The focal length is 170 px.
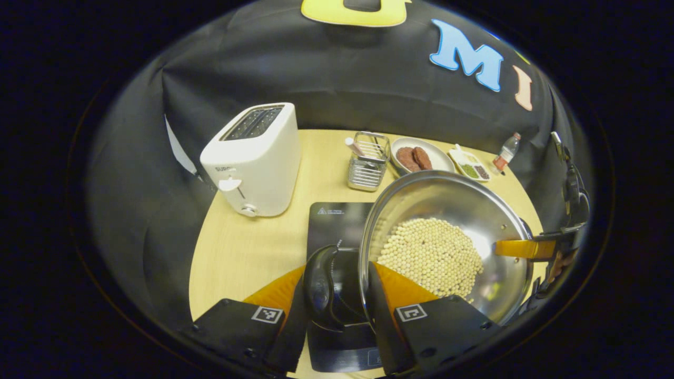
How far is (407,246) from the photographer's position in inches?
7.61

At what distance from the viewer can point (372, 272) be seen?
117 millimetres

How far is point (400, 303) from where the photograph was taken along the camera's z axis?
0.242 feet

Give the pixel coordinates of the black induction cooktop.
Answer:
(337,221)

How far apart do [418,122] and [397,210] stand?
0.45 meters

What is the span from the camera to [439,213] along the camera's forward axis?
0.743ft

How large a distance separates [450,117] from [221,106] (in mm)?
768

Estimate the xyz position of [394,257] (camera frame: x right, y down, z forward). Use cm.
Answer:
(7.0, 9.1, 18.2)

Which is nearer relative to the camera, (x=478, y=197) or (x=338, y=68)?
(x=478, y=197)

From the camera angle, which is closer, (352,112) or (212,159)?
(212,159)

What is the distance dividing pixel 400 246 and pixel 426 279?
0.06m

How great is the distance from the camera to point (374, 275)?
11.3 cm

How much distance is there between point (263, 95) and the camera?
1.259 ft

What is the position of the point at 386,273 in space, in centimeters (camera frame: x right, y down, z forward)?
(4.0, 7.6, 11.7)

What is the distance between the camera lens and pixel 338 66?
333 millimetres

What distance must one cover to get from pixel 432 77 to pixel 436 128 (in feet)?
0.73

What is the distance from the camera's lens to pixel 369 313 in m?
0.08

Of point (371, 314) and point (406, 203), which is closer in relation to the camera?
point (371, 314)
